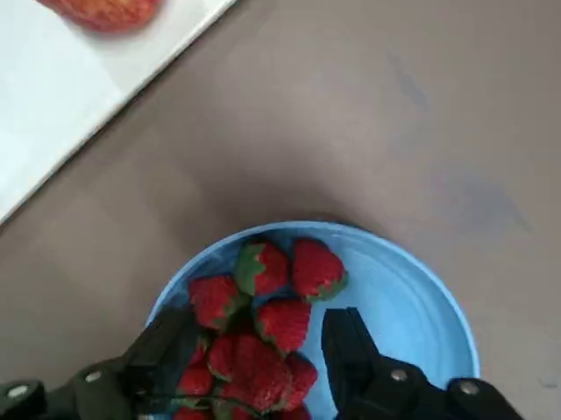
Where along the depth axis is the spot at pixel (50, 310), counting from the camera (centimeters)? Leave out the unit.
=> 23.0
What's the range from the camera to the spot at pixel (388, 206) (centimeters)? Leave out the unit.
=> 20.2
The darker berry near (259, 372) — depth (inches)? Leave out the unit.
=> 7.0
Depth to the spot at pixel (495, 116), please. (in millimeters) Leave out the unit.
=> 189
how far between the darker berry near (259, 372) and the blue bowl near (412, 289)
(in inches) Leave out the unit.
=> 3.9
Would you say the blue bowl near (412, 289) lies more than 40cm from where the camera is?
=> no
